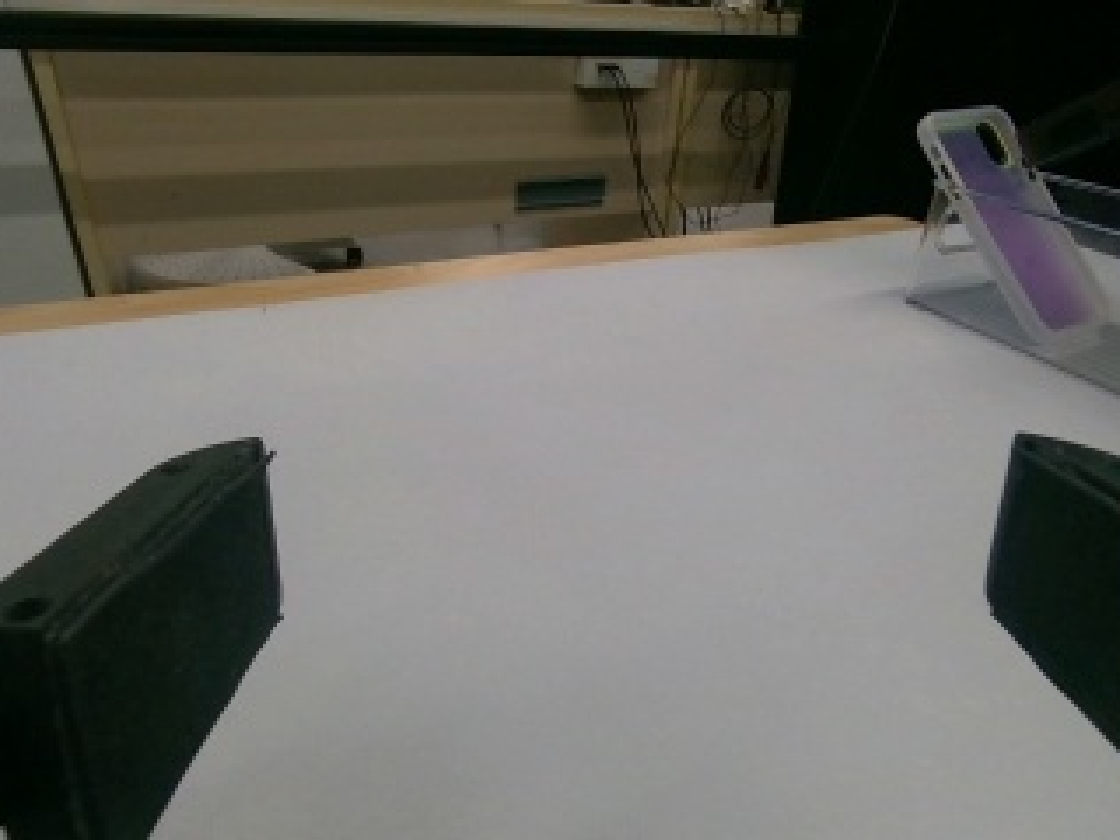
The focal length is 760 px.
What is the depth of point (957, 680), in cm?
20.6
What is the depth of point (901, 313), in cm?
44.8
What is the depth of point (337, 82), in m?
1.299
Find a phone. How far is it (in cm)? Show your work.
Position in the image: (995, 187)
Edges: (951, 109), (1077, 344)
Apparent size = sqrt((1077 - 951)^2 + (344 - 109)^2) = 267 px
Physical size ≈ 15.5 cm
Depth = focal length * physical size / apparent size = 760 * 15.5 / 267 = 44.1 cm
